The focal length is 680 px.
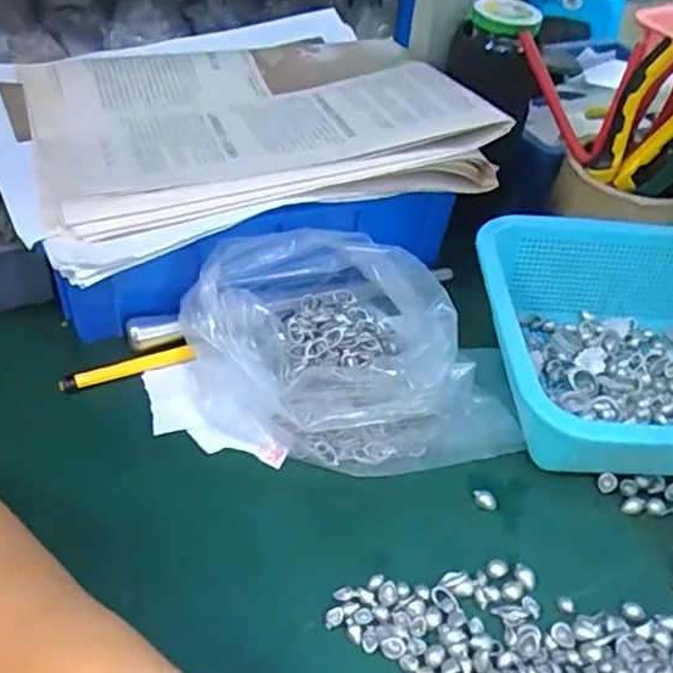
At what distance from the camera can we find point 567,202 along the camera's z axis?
0.496 m

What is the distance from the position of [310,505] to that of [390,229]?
198 mm

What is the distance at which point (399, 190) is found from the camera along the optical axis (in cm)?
44.1

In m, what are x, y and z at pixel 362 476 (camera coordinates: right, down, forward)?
(0.015, 0.081, 0.394)

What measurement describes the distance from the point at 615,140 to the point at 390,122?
0.154 m

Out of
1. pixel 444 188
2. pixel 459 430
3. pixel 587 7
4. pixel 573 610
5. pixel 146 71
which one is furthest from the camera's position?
pixel 587 7

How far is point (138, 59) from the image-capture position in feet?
1.691

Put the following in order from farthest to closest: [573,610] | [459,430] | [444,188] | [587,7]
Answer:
[587,7] → [444,188] → [459,430] → [573,610]

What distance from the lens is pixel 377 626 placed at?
32.7 cm

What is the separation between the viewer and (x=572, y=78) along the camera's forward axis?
0.662m

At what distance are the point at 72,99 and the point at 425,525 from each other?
0.373 m

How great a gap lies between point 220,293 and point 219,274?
0.042 feet

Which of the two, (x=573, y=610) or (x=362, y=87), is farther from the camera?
(x=362, y=87)

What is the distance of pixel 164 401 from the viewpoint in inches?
16.44

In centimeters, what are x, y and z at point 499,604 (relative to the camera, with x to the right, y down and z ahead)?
(8.2, 13.5, 34.0)

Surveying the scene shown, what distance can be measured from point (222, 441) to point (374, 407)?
9.2 centimetres

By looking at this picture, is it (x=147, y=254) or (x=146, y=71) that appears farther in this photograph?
(x=146, y=71)

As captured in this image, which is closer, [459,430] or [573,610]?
[573,610]

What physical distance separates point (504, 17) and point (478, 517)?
33.1cm

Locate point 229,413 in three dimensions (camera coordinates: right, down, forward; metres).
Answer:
(-0.065, 0.046, 0.413)

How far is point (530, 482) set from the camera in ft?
1.318

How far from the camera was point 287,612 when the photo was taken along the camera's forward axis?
329 mm

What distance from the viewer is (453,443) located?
409 millimetres
